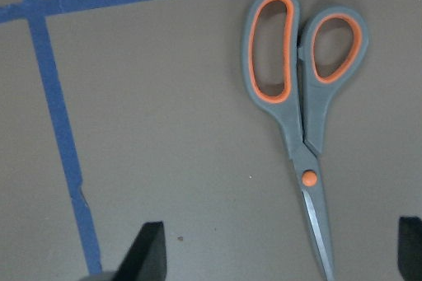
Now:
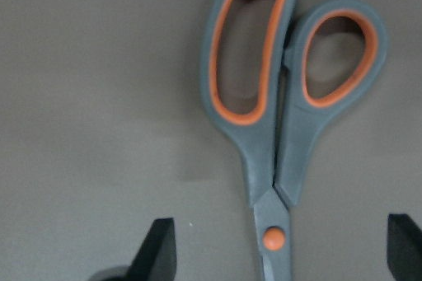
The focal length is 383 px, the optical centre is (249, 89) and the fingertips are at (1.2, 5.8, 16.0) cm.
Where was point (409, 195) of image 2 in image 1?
[401, 136]
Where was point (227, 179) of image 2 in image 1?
[271, 141]
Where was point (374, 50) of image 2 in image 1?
[360, 37]
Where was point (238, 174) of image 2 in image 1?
[278, 137]
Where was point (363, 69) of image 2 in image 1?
[354, 51]
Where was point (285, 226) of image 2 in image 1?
[316, 168]
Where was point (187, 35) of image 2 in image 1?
[230, 48]
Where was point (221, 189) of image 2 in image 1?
[267, 149]
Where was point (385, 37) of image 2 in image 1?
[366, 27]
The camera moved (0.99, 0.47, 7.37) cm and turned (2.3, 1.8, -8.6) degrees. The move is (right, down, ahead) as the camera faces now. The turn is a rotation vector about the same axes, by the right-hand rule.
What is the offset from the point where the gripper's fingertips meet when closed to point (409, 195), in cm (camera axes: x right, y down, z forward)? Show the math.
Match in image 1: (401, 136)
Lens distortion: small
With the camera's turn undone = (401, 136) rotated by (-2.3, -1.8, 8.6) degrees = (378, 172)
Shift in x = 378 - 409 = -31 px
Pixels from centre = 378 - 249 = 129 px
Depth = (focal length * move right - pixels from centre * move ahead) / shift = (383 * 0.99 - 129 * 7.37) / (-31) = (379.17 - 950.73) / (-31) = -571.56 / (-31) = 18.4 cm
Right of the camera = (x - centre x) * depth / focal length = (409 - 249) * 18.4 / 383 = 7.7 cm
Down from the camera = (y - centre y) * depth / focal length = (195 - 89) * 18.4 / 383 = 5.1 cm
Offset = (right, down, depth) - fingertips = (7.7, 5.1, 18.4) - (1.2, 5.8, 16.0) = (6.5, -0.7, 2.4) cm
Between the fingers? no
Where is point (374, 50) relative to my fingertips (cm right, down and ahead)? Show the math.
Match in image 1: (360, 37)
Lens distortion: small
With the camera's turn undone = (360, 37) rotated by (-2.3, -1.8, 8.6) degrees = (352, 69)
Shift in x = 352 - 374 = -22 px
Pixels from centre = 352 - 249 = 103 px
Depth = (focal length * move right - pixels from centre * move ahead) / shift = (383 * 0.99 - 103 * 7.37) / (-22) = (379.17 - 759.11) / (-22) = -379.94 / (-22) = 17.3 cm
Right of the camera = (x - centre x) * depth / focal length = (374 - 249) * 17.3 / 383 = 5.6 cm
Down from the camera = (y - centre y) * depth / focal length = (50 - 89) * 17.3 / 383 = -1.8 cm
Offset = (right, down, depth) - fingertips = (5.6, -1.8, 17.3) - (1.2, 5.8, 16.0) = (4.4, -7.6, 1.3) cm
Between the fingers? no
